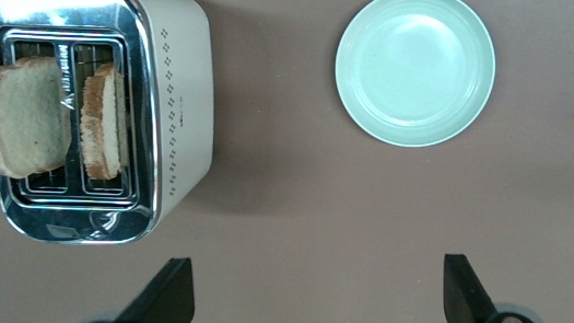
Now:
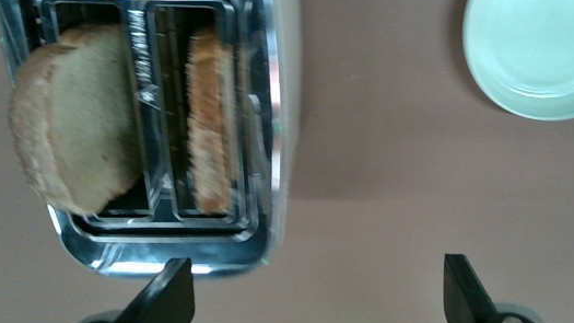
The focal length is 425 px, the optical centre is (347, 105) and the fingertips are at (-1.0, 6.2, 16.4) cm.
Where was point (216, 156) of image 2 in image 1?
[97, 134]
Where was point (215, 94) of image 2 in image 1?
[100, 95]
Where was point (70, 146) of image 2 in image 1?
[9, 128]
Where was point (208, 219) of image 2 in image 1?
[106, 194]
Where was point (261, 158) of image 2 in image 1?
[144, 148]
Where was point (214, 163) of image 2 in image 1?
[96, 139]
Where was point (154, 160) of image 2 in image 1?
[71, 149]
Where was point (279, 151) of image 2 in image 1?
[155, 143]
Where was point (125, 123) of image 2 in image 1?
[55, 122]
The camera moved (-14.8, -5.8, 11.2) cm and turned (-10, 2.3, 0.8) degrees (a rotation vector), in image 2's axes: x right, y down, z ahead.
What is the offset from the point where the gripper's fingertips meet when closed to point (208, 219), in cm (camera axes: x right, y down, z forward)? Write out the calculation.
Match in image 1: (106, 194)
Lens distortion: small
Without the rotation = (106, 194) rotated by (10, -2.3, -0.8) degrees = (89, 123)
Shift in x = 89 - 208 = -119 px
Pixels from centre = 89 - 347 = -258 px
Depth = (focal length × move right - pixels from centre × move ahead) / shift = (425 × (-14.8) - (-258) × 11.2) / (-119) = (-6290 - (-2889.6)) / (-119) = -3400.4 / (-119) = 28.6 cm
Right of the camera = (x - centre x) × depth / focal length = (208 - 347) × 28.6 / 425 = -9.4 cm
Down from the camera = (y - centre y) × depth / focal length = (219 - 105) × 28.6 / 425 = 7.7 cm
Offset = (right, down, depth) - fingertips = (-9.4, 7.7, 28.6) - (-1.0, 6.2, 16.4) = (-8.4, 1.5, 12.2) cm
Between the fingers? no
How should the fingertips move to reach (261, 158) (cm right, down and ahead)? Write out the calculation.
Match in image 1: (144, 148)
Lens distortion: small
Without the rotation = (144, 148) rotated by (10, -2.3, -0.8) degrees = (123, 77)
Shift in x = 123 - 261 = -138 px
Pixels from centre = 123 - 347 = -224 px
Depth = (focal length × move right - pixels from centre × move ahead) / shift = (425 × (-14.8) - (-224) × 11.2) / (-138) = (-6290 - (-2508.8)) / (-138) = -3781.2 / (-138) = 27.4 cm
Right of the camera = (x - centre x) × depth / focal length = (261 - 347) × 27.4 / 425 = -5.5 cm
Down from the camera = (y - centre y) × depth / focal length = (158 - 105) × 27.4 / 425 = 3.4 cm
Offset = (right, down, depth) - fingertips = (-5.5, 3.4, 27.4) - (-1.0, 6.2, 16.4) = (-4.5, -2.8, 11.0) cm
Between the fingers? no
